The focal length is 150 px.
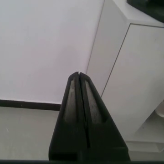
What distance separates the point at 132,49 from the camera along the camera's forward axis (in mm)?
369

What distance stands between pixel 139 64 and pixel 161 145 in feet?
2.069

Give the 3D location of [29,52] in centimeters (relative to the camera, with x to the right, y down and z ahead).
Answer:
(-22.7, -12.8, 62.3)

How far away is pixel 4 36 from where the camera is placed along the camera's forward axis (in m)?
0.566

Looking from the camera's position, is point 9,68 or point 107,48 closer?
point 107,48

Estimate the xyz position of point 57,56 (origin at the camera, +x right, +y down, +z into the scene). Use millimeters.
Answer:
(-111, -114, 647)

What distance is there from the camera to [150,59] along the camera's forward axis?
397mm

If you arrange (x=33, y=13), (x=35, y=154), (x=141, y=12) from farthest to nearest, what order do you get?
(x=35, y=154) > (x=33, y=13) > (x=141, y=12)

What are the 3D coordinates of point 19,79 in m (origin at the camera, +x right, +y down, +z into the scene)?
(-0.310, -0.015, 0.710)

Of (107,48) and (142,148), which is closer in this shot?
(107,48)

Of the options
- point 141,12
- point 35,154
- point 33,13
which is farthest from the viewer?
point 35,154

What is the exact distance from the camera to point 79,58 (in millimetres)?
665

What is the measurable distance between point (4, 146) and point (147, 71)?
27.97 inches

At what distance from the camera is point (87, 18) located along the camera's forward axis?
0.556 m

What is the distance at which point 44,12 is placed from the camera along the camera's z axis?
530mm

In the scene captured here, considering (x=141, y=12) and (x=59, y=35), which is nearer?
(x=141, y=12)

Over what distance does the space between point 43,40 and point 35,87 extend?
0.882 feet

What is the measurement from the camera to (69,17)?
1.798 feet

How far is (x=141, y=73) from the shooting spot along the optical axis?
427 mm

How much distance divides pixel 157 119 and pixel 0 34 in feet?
2.866

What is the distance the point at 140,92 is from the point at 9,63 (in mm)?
549

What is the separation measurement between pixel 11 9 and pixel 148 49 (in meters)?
0.470

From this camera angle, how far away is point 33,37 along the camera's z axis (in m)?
0.581
